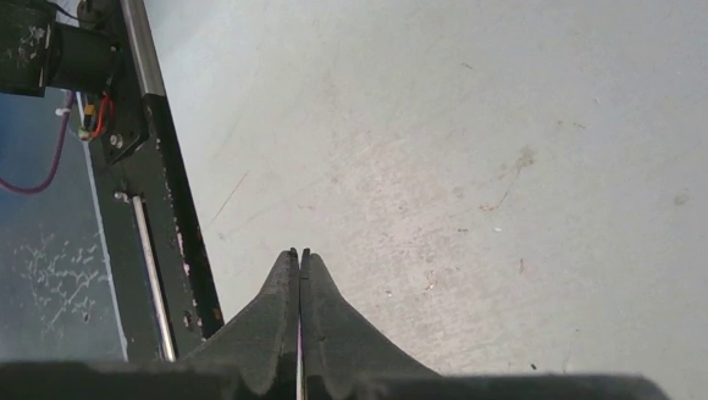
How far from the camera would you say point x=289, y=44 is? Reply in plain English.
Along the camera's viewing axis, point x=289, y=44 is 0.386 m out.
Is point x=548, y=3 set back farther from the camera than point x=121, y=157?
No.
In this picture, how far from the camera is point x=17, y=18? Reply in plain English.
From the viewpoint of this photo, point x=17, y=18 is 0.417 m away.
0.4 m — is point x=601, y=300 closer than that to the camera?
Yes.
